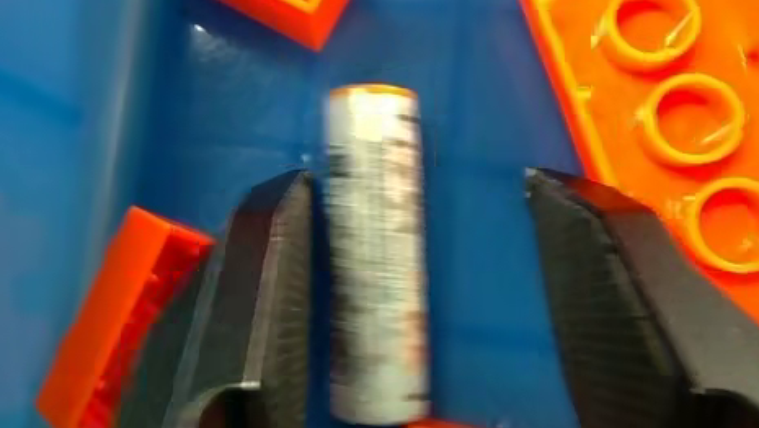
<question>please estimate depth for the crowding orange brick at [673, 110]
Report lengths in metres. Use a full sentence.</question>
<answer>From the lens, the crowding orange brick at [673, 110] is about 0.100 m away.</answer>
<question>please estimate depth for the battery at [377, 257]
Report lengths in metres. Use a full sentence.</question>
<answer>From the lens, the battery at [377, 257] is about 0.099 m away.</answer>
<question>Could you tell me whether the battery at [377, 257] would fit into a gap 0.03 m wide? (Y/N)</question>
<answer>Y</answer>
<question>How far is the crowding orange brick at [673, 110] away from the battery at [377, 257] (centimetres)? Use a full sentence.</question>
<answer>A string stretched from the crowding orange brick at [673, 110] to the battery at [377, 257] would measure 5.2 cm.</answer>
